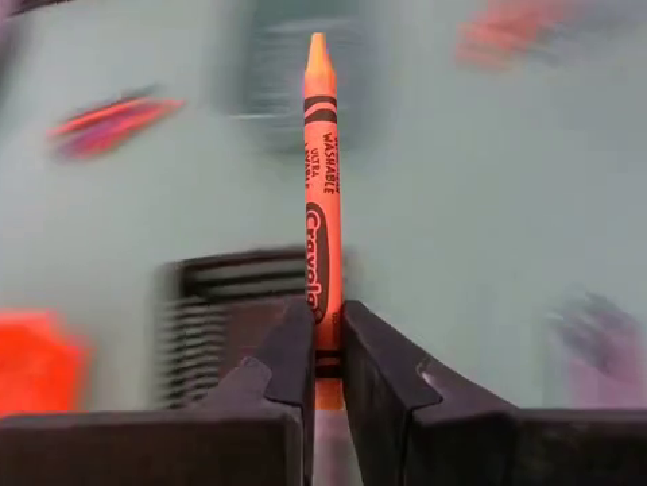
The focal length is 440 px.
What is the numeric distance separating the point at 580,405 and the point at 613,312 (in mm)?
55

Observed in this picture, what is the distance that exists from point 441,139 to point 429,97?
1.41 inches

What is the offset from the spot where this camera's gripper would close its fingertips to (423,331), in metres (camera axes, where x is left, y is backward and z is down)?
(-0.059, -0.160, 0.033)

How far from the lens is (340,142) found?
327 mm

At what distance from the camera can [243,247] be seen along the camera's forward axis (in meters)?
0.31

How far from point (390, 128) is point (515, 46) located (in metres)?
0.10

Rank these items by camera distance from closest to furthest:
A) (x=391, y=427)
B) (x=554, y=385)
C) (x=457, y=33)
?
(x=391, y=427)
(x=554, y=385)
(x=457, y=33)

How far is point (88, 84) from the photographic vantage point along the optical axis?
0.40 m

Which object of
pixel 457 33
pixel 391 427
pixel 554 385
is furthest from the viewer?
pixel 457 33

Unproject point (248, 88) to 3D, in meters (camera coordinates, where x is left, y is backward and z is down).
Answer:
(0.063, -0.362, -0.129)

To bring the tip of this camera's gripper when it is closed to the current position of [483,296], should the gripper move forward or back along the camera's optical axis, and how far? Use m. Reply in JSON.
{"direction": "forward", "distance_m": 0.160}

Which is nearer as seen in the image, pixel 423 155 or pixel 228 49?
pixel 423 155

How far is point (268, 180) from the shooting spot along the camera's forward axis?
32.9 centimetres

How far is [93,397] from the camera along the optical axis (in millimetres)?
296

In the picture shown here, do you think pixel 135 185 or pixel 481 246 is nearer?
pixel 481 246

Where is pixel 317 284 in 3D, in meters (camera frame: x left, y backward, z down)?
(0.002, -0.099, 0.009)

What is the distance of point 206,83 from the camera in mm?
374

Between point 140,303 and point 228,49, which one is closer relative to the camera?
point 140,303

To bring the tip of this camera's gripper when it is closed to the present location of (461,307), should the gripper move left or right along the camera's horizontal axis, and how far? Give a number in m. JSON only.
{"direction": "right", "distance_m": 0.082}

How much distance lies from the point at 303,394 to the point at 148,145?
0.35 meters

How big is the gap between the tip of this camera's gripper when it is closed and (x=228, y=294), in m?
0.18

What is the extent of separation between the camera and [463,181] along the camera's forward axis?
29.7 cm

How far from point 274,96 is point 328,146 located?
0.885 ft

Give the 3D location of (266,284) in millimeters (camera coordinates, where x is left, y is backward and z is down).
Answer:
(38, -281, 27)

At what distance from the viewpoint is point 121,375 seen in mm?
297

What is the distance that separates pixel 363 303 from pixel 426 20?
0.23 meters

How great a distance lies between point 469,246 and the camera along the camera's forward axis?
28.2cm
